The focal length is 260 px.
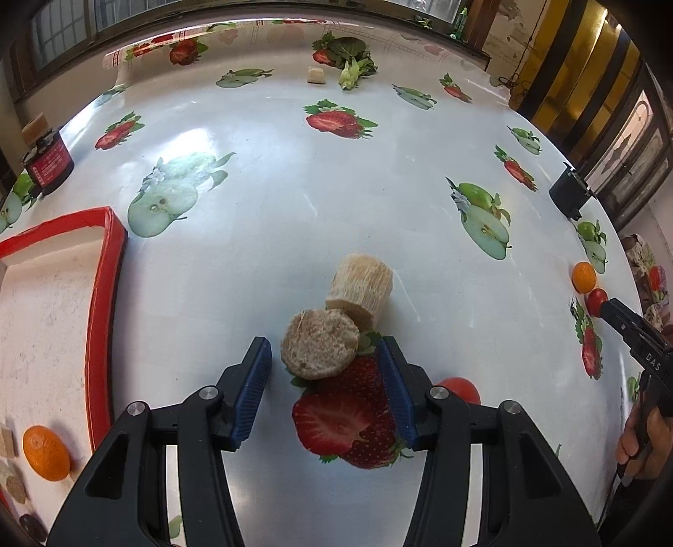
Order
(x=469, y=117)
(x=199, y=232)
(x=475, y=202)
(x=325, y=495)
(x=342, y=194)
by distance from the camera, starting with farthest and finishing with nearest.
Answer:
(x=469, y=117)
(x=475, y=202)
(x=342, y=194)
(x=199, y=232)
(x=325, y=495)

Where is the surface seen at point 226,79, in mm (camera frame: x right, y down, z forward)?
(-143, -290, 282)

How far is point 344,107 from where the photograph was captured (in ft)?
0.849

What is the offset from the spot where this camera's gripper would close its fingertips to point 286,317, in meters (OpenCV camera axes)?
(-0.019, -0.013, 0.005)

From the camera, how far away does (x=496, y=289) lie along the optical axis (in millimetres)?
165

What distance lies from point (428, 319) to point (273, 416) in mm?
103

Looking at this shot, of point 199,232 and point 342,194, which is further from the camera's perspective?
point 342,194

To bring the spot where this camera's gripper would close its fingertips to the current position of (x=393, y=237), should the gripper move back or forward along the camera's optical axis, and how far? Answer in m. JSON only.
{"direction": "forward", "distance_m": 0.041}

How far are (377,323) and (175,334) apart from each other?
0.109 m

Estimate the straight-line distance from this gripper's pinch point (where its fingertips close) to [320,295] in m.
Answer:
0.028

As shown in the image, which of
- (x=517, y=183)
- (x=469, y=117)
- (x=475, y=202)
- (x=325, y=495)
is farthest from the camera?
(x=469, y=117)

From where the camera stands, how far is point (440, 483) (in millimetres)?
41

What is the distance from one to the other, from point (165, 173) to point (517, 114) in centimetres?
70.8

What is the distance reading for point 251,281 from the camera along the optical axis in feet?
0.468

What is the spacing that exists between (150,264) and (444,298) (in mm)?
190

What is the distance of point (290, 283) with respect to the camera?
14.5 cm

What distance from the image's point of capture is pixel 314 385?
4.77 inches

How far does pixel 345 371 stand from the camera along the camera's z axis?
4.99 inches

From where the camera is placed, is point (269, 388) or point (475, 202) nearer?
point (269, 388)

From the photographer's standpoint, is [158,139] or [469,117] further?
[469,117]

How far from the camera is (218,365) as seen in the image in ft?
0.388

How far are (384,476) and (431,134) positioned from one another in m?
0.331

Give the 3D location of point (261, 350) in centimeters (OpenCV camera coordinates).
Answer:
(-2.7, 3.3, 10.9)

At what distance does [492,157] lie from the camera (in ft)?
0.883

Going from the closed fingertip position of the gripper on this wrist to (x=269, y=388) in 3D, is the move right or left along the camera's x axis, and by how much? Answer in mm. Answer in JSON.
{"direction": "left", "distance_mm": 26}

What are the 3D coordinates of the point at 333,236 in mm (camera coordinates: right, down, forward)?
(6, -25, 165)

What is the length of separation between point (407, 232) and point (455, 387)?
11.0cm
